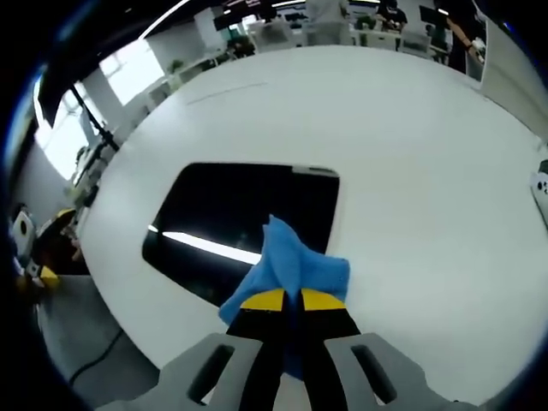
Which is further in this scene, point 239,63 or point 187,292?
point 239,63

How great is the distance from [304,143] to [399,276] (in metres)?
0.18

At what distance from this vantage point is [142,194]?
0.26m

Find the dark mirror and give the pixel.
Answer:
(244, 227)

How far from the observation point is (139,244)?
0.20 m

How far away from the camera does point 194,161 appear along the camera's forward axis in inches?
10.15

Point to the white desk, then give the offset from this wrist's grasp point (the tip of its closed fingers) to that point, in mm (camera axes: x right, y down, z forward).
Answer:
(411, 145), offset (153, -137, 52)

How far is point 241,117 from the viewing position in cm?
29.4

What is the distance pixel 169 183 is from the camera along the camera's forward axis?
248 mm

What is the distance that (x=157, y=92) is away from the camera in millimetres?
3011

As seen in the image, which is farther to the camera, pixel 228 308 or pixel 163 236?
pixel 163 236

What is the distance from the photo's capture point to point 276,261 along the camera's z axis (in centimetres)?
11.9

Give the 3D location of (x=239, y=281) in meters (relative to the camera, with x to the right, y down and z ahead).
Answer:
(-0.038, 0.061, 0.143)

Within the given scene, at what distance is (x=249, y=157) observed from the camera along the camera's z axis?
0.743ft

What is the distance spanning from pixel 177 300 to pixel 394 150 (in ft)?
0.98

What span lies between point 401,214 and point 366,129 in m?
0.13

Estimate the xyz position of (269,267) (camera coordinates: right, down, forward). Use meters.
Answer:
(-0.010, 0.040, 0.121)

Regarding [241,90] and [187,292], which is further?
[241,90]

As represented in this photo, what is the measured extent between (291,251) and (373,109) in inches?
10.23

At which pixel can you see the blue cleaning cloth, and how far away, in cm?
(291, 265), 11.7 cm
